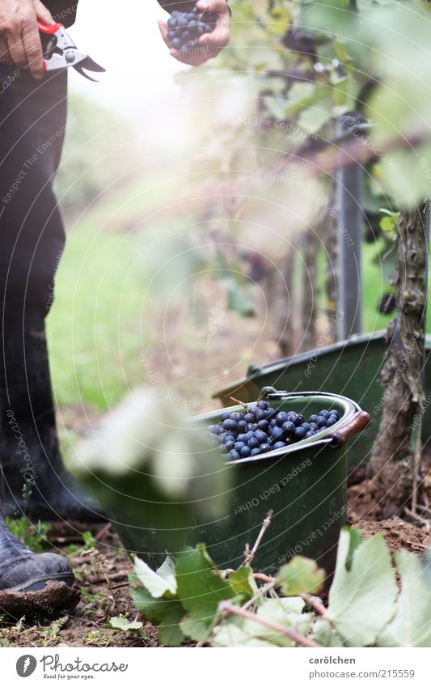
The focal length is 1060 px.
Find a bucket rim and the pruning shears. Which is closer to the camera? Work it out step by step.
Bucket rim: at (304, 442), depth ≈ 150.1 cm
Pruning shears: at (65, 52), depth ≈ 173.1 cm
Depths: 150.1 < 173.1
Closer to the camera: bucket rim
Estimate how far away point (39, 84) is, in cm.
185.2
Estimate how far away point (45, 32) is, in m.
1.71
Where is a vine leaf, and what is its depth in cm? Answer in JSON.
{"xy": [362, 591], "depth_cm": 140.9}
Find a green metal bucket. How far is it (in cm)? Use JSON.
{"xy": [279, 491], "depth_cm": 151.1}
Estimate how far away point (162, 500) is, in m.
1.53
